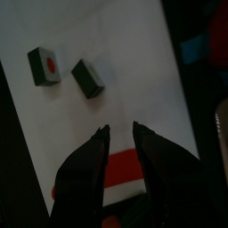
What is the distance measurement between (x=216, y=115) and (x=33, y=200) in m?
0.326

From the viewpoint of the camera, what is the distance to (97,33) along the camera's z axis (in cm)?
21.8

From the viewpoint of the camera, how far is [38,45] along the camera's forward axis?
0.781ft

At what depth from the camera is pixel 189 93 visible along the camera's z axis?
0.201 metres

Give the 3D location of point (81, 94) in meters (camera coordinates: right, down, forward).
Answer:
(-0.053, -0.024, 0.229)

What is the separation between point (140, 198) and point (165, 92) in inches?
5.04

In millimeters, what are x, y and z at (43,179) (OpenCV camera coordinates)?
(-129, 89, 253)

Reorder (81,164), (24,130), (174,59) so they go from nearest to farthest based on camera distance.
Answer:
1. (81,164)
2. (174,59)
3. (24,130)

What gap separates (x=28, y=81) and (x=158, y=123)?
0.748ft

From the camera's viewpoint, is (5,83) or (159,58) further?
(5,83)

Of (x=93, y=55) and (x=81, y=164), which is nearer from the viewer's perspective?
(x=81, y=164)

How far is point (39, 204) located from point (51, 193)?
3.2 cm

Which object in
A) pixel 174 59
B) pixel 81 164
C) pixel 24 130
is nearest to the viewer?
pixel 81 164

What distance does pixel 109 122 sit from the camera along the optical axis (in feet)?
0.732

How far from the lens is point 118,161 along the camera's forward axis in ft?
0.738

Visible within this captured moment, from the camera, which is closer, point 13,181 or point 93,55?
point 93,55

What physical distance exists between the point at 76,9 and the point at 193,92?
0.669 ft

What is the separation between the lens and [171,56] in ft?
0.658

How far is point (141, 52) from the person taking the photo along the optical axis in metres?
0.207

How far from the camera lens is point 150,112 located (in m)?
0.211

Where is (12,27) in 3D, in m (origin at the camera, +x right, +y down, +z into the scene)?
(-0.179, -0.116, 0.246)

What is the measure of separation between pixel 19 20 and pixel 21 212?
0.266 m

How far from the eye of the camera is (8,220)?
274 millimetres
